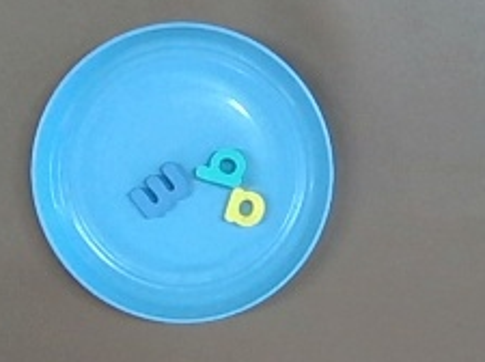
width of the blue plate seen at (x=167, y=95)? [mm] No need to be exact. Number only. 198
